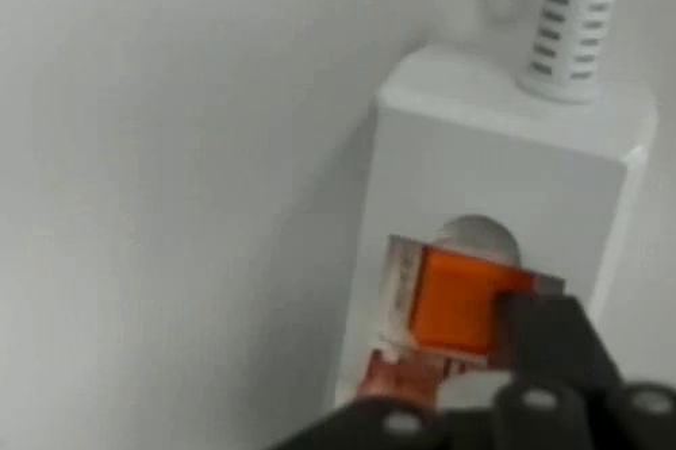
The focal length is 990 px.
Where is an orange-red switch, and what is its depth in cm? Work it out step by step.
Position in the image: (461, 281)
Endpoints: (459, 351), (481, 260)
Apparent size = √((481 − 459)² + (351 − 260)²) = 94 px
Actual size ≈ 1.8 cm
Depth = focal length × actual size ÷ apparent size = 990 × 1.8 ÷ 94 = 19.0 cm
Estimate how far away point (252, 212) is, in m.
0.24
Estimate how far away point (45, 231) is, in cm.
26.1
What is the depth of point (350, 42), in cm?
21.5
